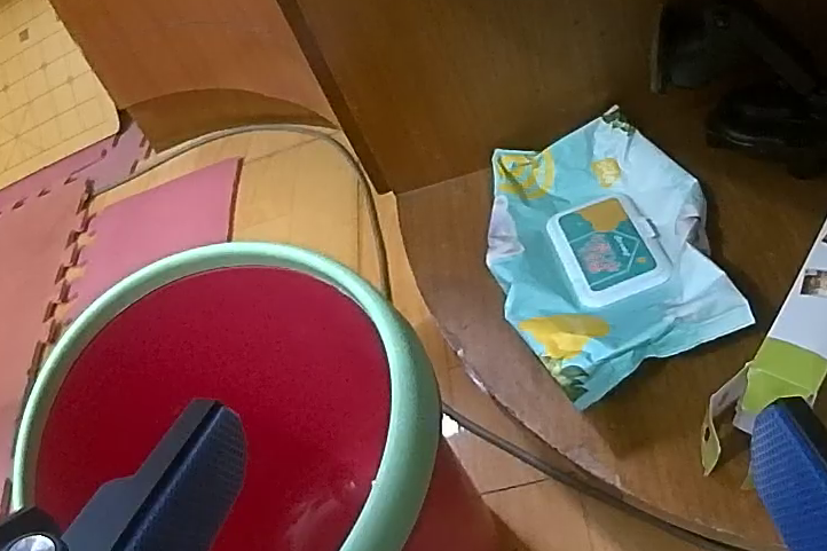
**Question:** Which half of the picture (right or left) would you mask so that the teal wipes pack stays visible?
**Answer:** left

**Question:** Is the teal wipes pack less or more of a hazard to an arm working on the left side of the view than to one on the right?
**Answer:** less

